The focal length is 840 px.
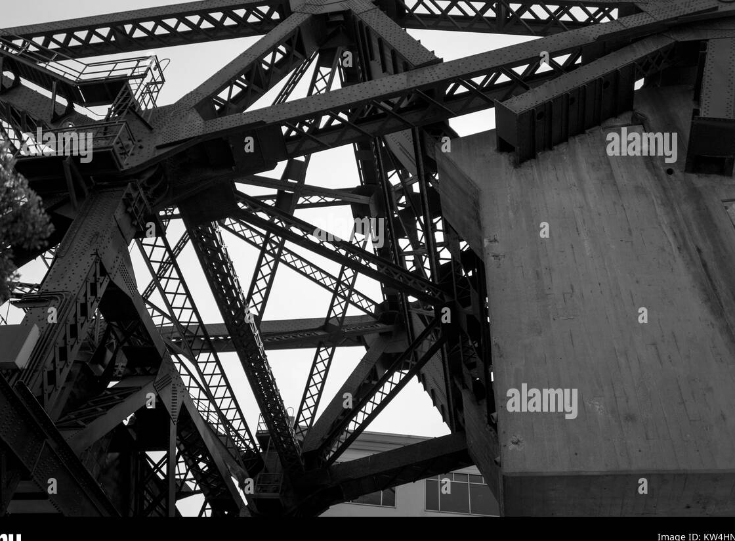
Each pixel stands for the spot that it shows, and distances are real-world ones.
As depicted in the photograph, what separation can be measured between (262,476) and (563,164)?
34.2ft

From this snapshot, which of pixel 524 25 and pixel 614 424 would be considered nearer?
pixel 614 424

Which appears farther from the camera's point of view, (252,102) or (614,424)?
(252,102)

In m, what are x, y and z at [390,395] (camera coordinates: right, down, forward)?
(0.52, 2.79, 18.78)

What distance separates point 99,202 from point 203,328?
5612 mm

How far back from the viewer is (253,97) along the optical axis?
15.7m

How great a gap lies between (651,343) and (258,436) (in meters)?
12.0

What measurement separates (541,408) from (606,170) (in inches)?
200

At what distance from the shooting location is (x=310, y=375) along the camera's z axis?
65.4 feet

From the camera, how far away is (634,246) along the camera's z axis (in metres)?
12.6

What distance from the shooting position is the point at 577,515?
1007 centimetres

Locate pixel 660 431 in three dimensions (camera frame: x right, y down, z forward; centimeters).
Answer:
(351, 192, 1016)

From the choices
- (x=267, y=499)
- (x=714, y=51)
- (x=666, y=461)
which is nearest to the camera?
(x=666, y=461)

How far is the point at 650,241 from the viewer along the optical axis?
12.6 meters

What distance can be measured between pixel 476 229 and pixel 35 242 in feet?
23.7

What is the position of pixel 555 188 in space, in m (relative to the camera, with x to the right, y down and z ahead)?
(3.05, -1.34, 13.68)

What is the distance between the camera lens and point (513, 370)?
1112 centimetres

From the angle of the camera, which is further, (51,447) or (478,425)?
(478,425)

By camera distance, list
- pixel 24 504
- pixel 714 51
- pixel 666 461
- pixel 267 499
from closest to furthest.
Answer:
pixel 666 461
pixel 24 504
pixel 714 51
pixel 267 499

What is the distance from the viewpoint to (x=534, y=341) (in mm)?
11441

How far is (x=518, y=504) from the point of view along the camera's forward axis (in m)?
10.2

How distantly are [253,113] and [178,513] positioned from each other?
9.23 metres

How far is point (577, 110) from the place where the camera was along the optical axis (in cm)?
1457
